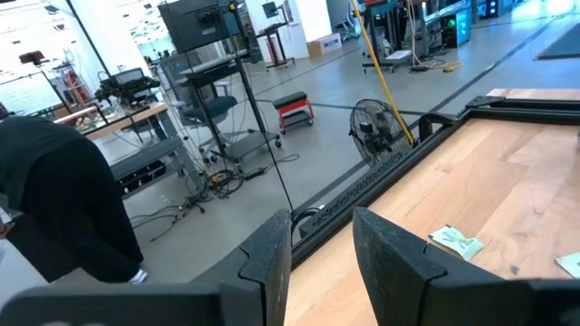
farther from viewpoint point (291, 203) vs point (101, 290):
Point (291, 203).
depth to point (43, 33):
3.6 metres.
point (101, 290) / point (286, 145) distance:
3.1 metres.
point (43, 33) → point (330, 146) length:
3.8 metres.
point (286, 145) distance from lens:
3.1 metres.
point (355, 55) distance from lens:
5.7 metres.
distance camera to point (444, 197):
0.5 metres.
